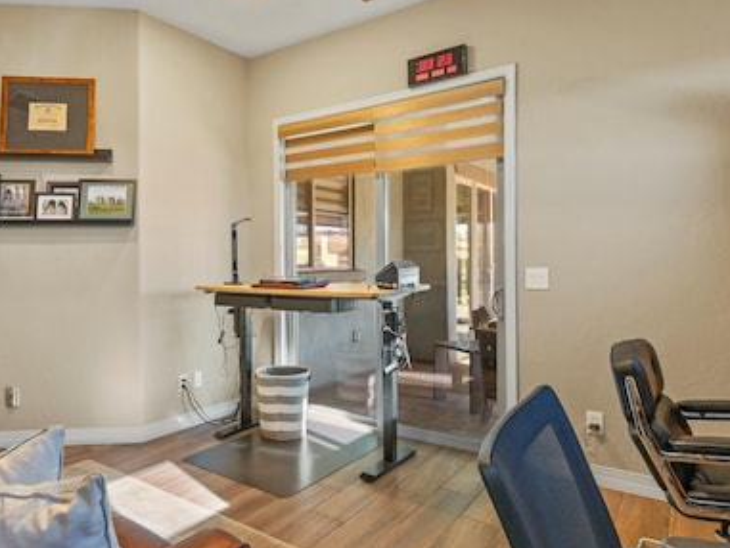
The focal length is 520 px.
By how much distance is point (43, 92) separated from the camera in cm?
318

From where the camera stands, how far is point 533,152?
311cm

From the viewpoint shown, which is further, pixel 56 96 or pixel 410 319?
pixel 410 319

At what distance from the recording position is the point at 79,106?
3.25m

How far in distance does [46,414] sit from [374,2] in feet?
11.3

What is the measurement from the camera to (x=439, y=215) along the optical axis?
372 centimetres

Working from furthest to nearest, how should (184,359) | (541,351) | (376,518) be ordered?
(184,359) → (541,351) → (376,518)

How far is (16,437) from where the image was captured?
3.14 m

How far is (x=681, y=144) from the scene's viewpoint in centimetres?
275

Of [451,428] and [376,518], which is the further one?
[451,428]

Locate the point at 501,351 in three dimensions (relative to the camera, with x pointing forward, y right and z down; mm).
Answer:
(3254, 788, 463)

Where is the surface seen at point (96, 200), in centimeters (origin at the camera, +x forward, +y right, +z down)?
(326, -179, -49)

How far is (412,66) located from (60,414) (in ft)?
10.7

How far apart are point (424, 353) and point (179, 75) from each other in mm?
2730

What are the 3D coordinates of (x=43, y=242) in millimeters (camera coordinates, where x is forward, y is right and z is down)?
(3187, -2122, -209)

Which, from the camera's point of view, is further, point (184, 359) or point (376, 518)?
point (184, 359)

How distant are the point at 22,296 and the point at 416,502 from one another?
8.93 feet

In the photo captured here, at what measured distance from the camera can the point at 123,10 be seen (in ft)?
10.8

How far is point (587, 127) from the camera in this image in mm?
2970

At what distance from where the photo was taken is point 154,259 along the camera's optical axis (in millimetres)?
3460

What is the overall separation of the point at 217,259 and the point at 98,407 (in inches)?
54.0

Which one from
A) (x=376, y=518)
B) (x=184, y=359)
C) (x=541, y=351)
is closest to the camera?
(x=376, y=518)

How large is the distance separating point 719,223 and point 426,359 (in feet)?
6.51
